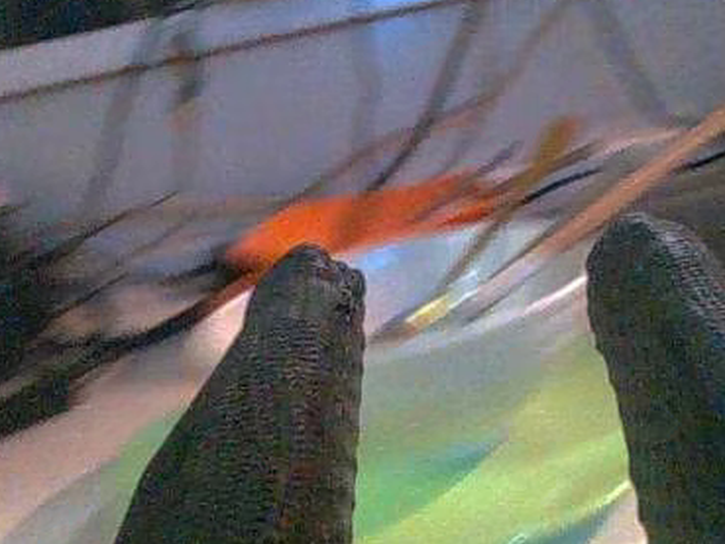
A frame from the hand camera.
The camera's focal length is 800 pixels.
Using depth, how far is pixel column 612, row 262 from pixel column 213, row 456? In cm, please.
~5.4 cm
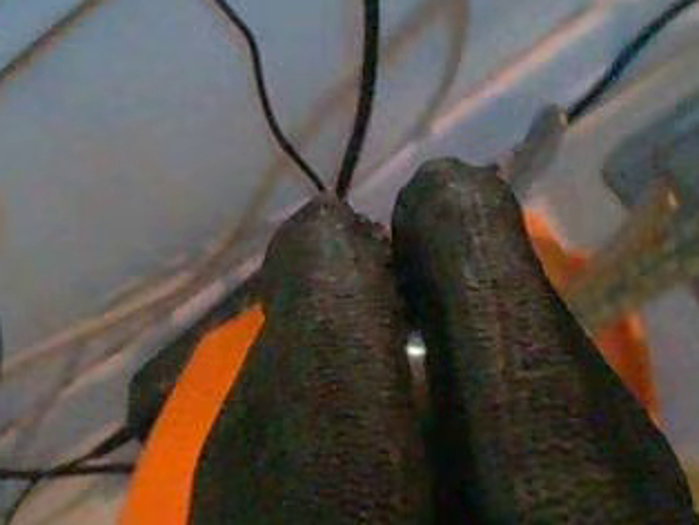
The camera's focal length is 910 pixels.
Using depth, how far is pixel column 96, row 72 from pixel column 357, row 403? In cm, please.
~38.1 cm
